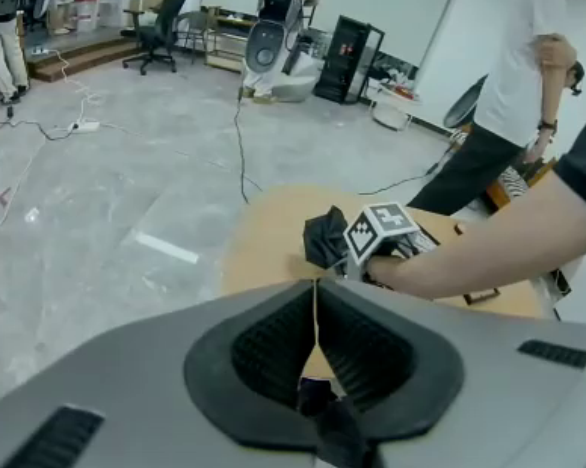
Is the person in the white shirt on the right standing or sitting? The person in the white shirt is standing.
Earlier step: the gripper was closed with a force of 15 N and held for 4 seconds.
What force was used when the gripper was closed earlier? The gripper was closed with a force of 15 N.
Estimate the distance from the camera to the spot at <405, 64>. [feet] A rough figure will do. 8
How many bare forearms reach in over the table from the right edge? Just one.
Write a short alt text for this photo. A gripper's view of an arm reaching over a light wooden table in a cluttered room with a grey floor.
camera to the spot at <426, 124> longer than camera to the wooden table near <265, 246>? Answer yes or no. yes
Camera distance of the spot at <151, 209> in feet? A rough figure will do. 3
